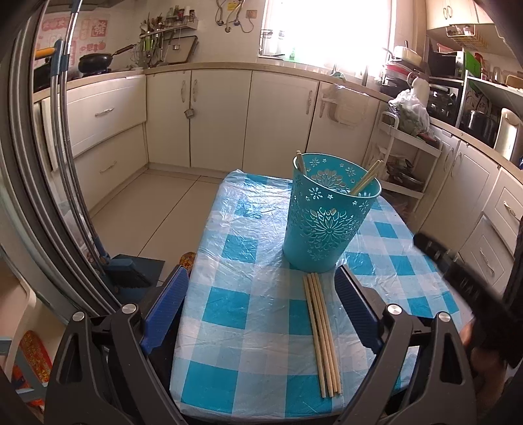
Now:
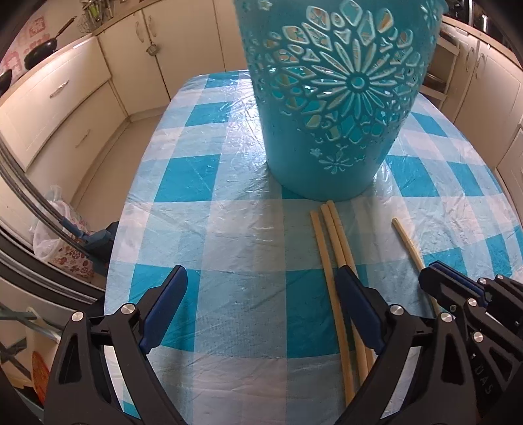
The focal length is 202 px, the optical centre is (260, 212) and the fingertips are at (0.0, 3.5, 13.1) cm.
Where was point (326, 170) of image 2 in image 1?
[312, 258]
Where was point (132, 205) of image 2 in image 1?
[205, 255]
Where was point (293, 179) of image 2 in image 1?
[296, 260]
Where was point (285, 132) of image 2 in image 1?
[298, 241]
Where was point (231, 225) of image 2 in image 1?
[264, 277]
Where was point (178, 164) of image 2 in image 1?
[233, 239]
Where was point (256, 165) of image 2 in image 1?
[277, 250]
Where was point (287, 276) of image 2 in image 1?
[290, 301]
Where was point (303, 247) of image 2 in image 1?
[298, 291]
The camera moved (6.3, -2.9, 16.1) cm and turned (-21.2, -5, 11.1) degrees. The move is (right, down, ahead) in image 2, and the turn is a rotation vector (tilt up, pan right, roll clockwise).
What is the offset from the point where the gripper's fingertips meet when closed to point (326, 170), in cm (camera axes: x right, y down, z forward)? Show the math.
Match in image 1: (312, 258)
Lens distortion: small
Without the rotation = (312, 258) rotated by (21.2, 5, -11.1) degrees = (332, 170)
Shift in x = 332 − 326 = 6 px, too small to triangulate
Depth ≈ 12.0 cm
Right of the camera ≈ 4.2 cm
Down from the camera ≈ -2.7 cm
Offset = (right, down, depth) − fingertips = (4.2, -2.7, 12.0) − (0.0, 3.5, 13.1) = (4.2, -6.2, -1.1) cm
Between the fingers? no
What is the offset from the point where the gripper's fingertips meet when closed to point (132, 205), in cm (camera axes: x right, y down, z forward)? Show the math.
Match in image 1: (205, 255)
Lens distortion: too large to triangulate
Depth ≈ 16.0 cm
Right of the camera ≈ -11.9 cm
Down from the camera ≈ -0.6 cm
Offset = (right, down, depth) − fingertips = (-11.9, -0.6, 16.0) − (0.0, 3.5, 13.1) = (-11.9, -4.1, 2.9) cm
Between the fingers? no
